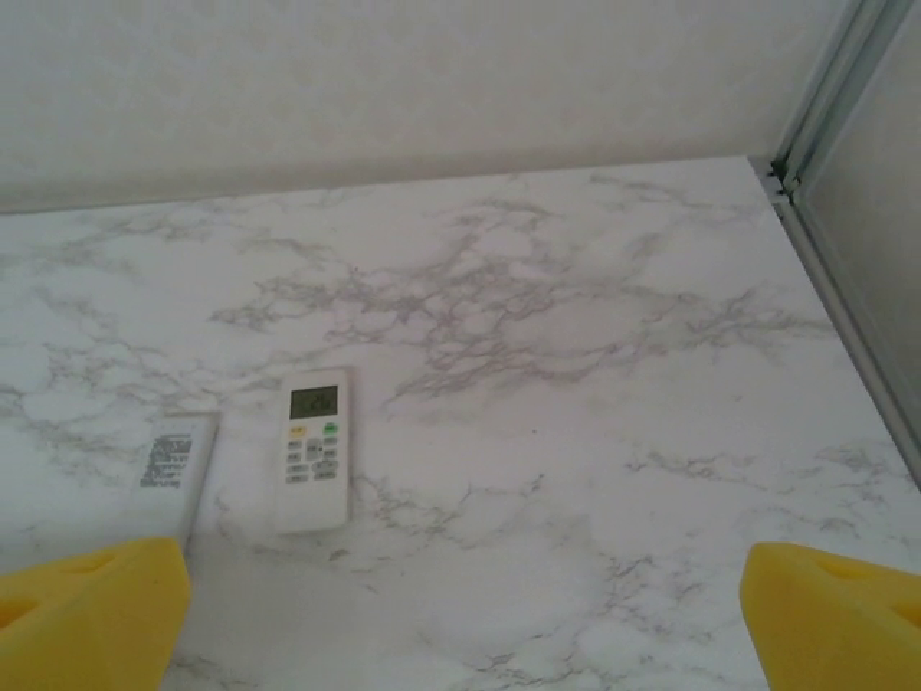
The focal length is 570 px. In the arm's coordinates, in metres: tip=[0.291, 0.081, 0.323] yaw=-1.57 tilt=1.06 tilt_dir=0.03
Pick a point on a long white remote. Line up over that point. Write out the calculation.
Long white remote: at (311, 481)
Spot straight below the gripper: below the picture
Gap right in the picture ≈ -0.130 m
Gap up in the picture ≈ 0.138 m
Picture right, in the arm's axes = (cos(yaw), sin(yaw)) = (cos(-1.57), sin(-1.57)) = (0.001, -1.000)
Picture up, in the arm's axes = (-sin(yaw), cos(yaw)) = (1.000, 0.001)
Move = gap right × picture right + gap up × picture up = -0.130 × (0.001, -1.000) + 0.138 × (1.000, 0.001) = (0.138, 0.130) m
Target = tip + move = (0.291, 0.081) + (0.138, 0.130) = (0.429, 0.211) m
Distance to move = √(0.138² + 0.130²) = 0.190 m
Lined up to begin with (within 0.02 m)? 0.190 ≥ 0.02, so no
